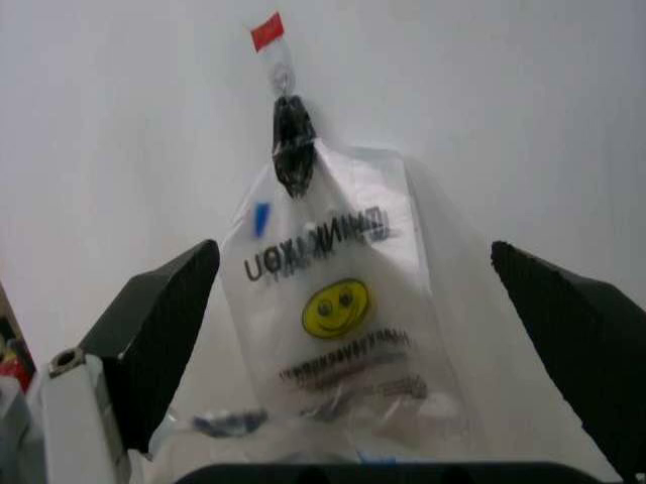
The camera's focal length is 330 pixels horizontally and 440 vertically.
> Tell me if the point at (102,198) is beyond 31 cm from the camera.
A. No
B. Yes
B
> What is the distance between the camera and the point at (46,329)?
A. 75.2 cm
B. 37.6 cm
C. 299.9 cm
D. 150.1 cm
A
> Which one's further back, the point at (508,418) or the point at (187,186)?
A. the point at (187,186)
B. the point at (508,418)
A
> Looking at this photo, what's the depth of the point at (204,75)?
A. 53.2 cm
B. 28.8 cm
A
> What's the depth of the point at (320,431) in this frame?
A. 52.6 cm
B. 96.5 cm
A
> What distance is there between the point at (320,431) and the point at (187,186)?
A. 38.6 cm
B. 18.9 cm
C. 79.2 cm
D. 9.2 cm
A
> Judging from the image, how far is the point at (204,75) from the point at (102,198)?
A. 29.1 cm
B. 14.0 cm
A
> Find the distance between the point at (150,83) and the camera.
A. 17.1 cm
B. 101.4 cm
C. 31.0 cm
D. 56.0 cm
D
